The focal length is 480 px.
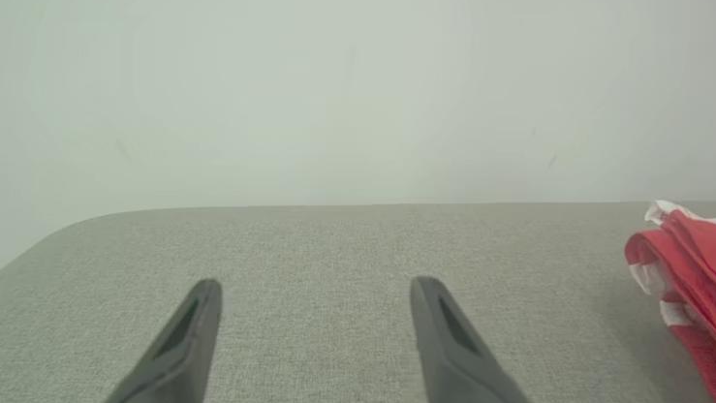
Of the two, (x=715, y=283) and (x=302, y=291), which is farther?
(x=302, y=291)

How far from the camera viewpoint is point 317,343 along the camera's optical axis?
0.280 meters

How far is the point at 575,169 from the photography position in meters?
0.683

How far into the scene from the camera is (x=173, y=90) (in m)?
0.635

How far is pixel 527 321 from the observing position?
0.302 metres

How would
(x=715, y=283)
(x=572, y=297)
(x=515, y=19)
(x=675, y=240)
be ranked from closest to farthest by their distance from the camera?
(x=715, y=283), (x=675, y=240), (x=572, y=297), (x=515, y=19)

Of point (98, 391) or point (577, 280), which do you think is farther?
point (577, 280)

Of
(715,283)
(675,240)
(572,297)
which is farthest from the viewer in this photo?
(572,297)

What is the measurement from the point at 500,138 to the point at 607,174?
160 mm

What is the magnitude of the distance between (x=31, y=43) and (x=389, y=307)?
61.0 centimetres

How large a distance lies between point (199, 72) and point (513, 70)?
1.307 ft

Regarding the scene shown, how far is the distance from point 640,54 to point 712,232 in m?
0.435

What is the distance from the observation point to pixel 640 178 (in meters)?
0.688

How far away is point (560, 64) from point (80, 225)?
596 millimetres

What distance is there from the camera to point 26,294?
348 millimetres

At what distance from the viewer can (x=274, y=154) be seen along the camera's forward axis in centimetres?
66.5

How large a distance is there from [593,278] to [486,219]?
0.119 meters

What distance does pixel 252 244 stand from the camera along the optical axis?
40.7 centimetres

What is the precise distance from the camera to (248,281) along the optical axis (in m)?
0.345

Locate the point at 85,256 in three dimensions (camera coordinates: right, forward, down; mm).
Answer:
(-247, 403, 47)

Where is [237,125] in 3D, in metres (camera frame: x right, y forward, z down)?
(-0.164, 0.652, -0.103)

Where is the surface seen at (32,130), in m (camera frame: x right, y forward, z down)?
(-0.463, 0.646, -0.105)
